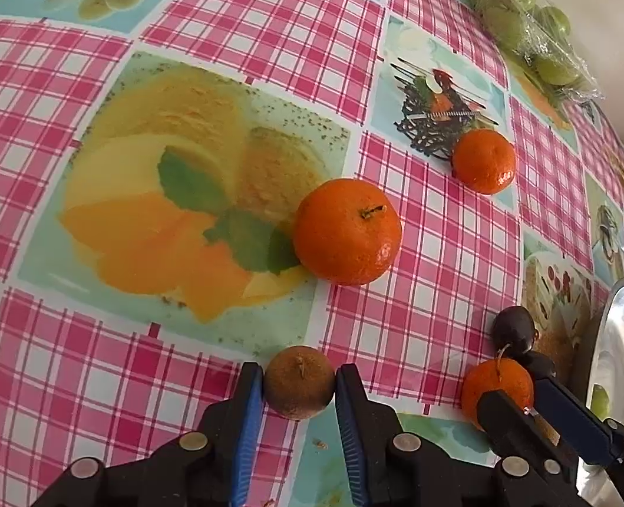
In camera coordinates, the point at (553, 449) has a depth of 9.6 cm.
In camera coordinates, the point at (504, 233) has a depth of 20.0 cm.
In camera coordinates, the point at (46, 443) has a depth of 8.8 cm.
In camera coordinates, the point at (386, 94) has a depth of 18.9 cm.
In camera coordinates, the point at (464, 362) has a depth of 16.5 cm.
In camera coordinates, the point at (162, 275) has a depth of 12.2 cm.
